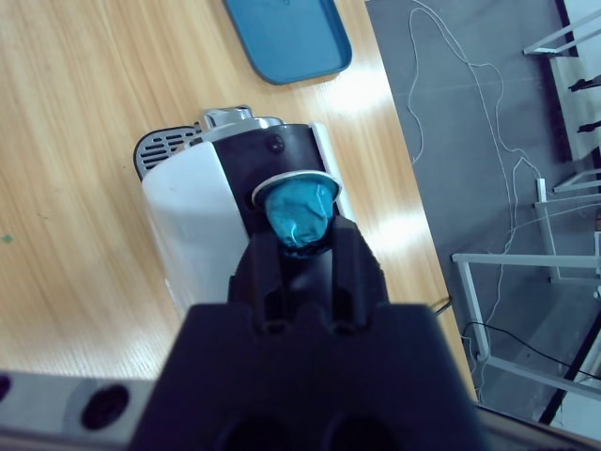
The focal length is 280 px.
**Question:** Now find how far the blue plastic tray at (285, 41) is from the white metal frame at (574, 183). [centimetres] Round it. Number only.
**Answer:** 338

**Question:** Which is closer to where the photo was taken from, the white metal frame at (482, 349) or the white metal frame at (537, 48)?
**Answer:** white metal frame at (482, 349)

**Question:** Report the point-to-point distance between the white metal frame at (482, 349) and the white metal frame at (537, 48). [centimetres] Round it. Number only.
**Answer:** 257

